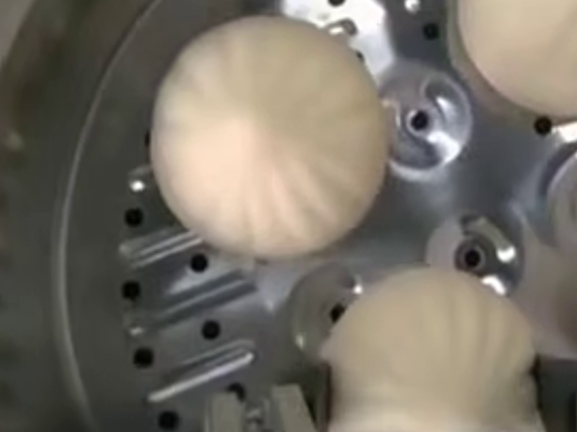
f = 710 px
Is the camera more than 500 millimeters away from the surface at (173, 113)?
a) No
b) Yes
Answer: a)
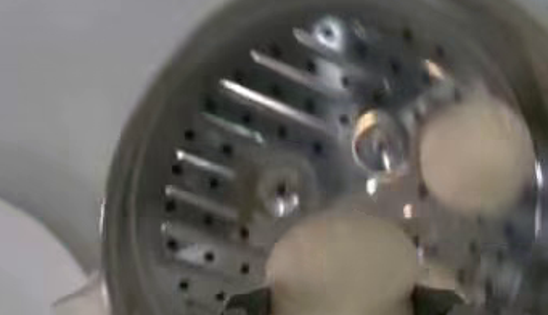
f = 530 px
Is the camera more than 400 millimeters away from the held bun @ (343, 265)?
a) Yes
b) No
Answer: b)
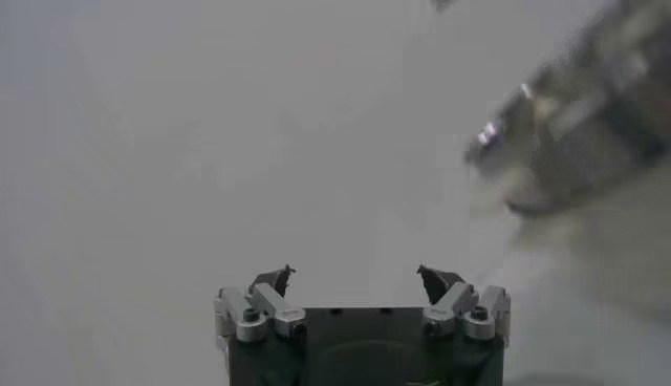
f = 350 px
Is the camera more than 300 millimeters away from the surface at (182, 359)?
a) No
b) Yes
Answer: b)
